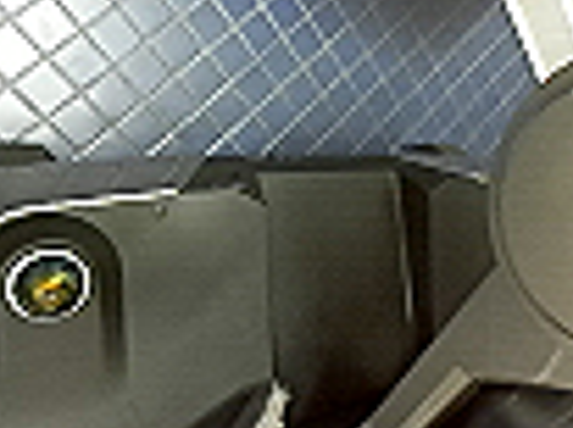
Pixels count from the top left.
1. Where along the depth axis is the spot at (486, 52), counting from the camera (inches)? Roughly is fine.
34 inches.
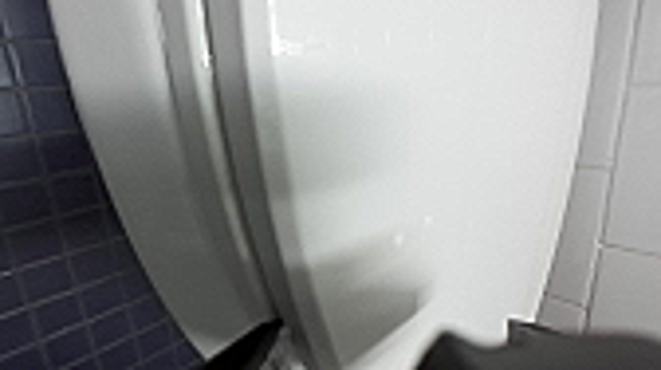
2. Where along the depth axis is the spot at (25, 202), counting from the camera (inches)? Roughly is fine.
16 inches.
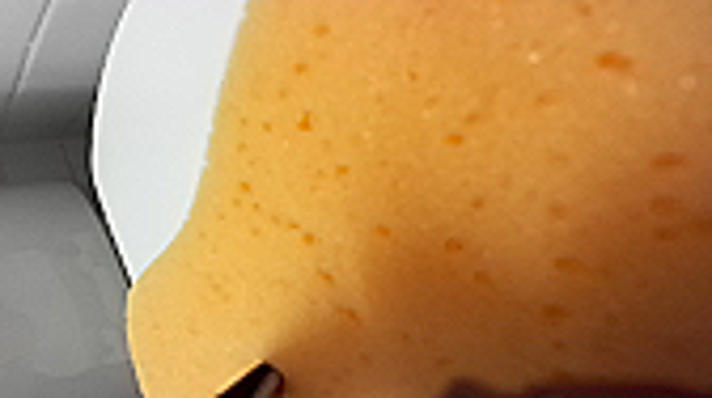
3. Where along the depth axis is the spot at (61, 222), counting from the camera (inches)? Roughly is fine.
16 inches.
